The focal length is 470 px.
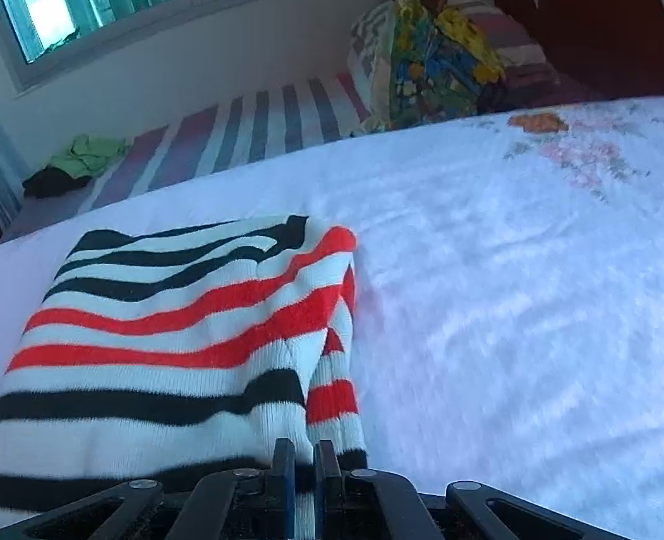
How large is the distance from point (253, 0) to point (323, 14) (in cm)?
26.8

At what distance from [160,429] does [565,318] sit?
217mm

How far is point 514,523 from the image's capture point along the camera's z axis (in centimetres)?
7.2

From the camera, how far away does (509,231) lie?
30.8cm

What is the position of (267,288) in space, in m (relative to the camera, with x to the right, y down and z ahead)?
(-0.034, 0.010, 0.245)

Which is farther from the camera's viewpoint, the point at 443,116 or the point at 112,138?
the point at 112,138

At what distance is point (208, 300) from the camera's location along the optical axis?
248mm

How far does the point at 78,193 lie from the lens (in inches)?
54.52

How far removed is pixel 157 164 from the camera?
1363mm

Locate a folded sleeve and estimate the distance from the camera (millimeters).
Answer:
[338, 369], 214 millimeters

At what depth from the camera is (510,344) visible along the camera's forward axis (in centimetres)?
23.6

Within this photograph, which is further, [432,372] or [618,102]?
[618,102]

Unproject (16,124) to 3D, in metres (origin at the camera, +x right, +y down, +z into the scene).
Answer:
(-1.323, -0.680, 1.623)

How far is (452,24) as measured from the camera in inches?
41.66

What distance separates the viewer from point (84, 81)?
62.83 inches

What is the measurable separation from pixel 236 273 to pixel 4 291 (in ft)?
1.094

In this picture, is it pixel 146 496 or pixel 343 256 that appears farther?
pixel 343 256

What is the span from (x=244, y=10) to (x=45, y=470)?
176.9 centimetres
